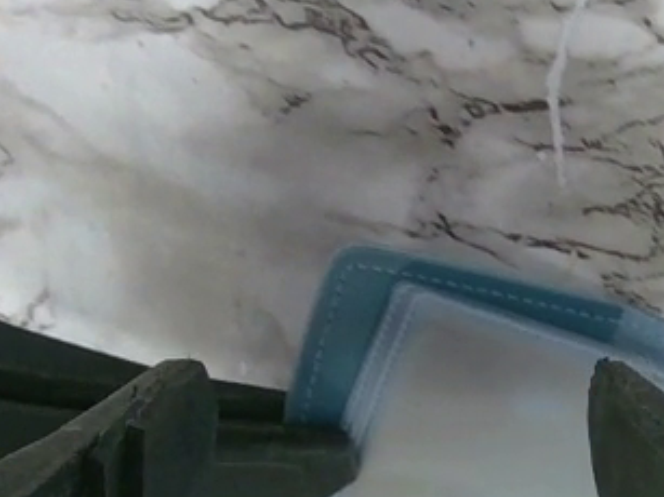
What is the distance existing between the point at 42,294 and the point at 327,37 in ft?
0.358

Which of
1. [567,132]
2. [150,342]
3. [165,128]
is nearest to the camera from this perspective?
[567,132]

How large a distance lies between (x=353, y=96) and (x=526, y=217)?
0.044m

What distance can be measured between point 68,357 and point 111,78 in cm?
8.4

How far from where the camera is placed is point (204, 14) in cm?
20.6

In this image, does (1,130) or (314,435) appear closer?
(314,435)

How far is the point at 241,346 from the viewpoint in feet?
0.748

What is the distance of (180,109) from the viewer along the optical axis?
21.6 centimetres

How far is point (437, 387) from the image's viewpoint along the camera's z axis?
180 mm

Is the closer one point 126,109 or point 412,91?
point 412,91

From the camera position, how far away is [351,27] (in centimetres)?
19.1

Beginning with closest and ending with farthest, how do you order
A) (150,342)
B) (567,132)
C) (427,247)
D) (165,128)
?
(567,132), (427,247), (165,128), (150,342)

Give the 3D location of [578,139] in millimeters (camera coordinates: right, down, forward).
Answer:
(47, -21, 177)

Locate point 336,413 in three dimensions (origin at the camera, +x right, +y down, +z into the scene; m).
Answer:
(0.001, 0.032, 0.183)

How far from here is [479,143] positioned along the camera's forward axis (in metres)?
0.186

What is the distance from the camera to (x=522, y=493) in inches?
7.35

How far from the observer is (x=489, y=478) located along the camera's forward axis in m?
0.187

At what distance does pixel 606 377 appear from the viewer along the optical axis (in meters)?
0.131

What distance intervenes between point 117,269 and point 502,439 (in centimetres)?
10.7

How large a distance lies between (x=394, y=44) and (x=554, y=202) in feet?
0.147

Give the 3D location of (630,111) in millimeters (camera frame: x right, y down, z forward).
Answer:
(56, -26, 170)

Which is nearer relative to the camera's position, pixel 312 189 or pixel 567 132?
pixel 567 132
